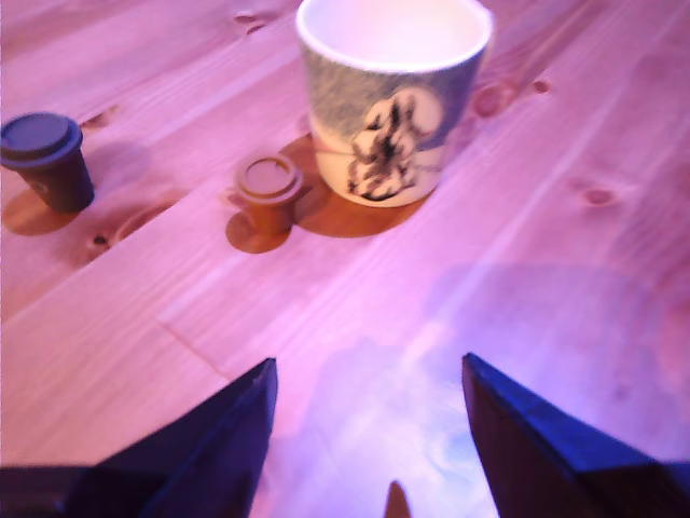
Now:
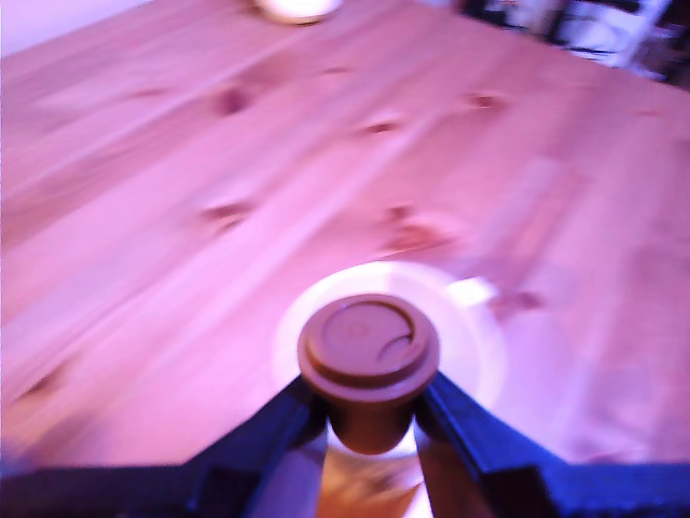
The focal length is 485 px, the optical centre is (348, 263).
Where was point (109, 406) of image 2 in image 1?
[149, 137]
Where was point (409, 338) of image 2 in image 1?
on the gripper
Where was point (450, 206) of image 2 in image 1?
hidden
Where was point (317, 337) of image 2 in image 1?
moved
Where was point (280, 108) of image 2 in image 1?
out of view
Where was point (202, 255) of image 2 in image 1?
[233, 45]
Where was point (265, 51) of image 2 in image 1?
out of view
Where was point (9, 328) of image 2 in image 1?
[63, 86]
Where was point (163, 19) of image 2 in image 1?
out of view
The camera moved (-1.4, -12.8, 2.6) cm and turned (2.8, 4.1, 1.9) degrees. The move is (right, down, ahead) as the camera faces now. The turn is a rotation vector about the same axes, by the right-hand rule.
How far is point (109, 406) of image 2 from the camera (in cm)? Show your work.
Match in image 1: (149, 137)
Lens distortion: small
With the camera's turn undone = (149, 137) rotated by (-2.8, -4.1, -1.9) degrees = (106, 166)
Shift in y = 166 − 406 = -240 px
Pixels from centre = 166 − 263 = -97 px
Depth = (focal length × move down − pixels from centre × move ahead) ÷ shift = (485 × (-12.8) − (-97) × 2.6) ÷ (-240) = (-6208 − (-252.2)) ÷ (-240) = -5955.8 ÷ (-240) = 24.8 cm
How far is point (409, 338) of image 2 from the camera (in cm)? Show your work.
Match in image 1: it moves with the camera, so can't triangulate
Depth ≈ 10.0 cm
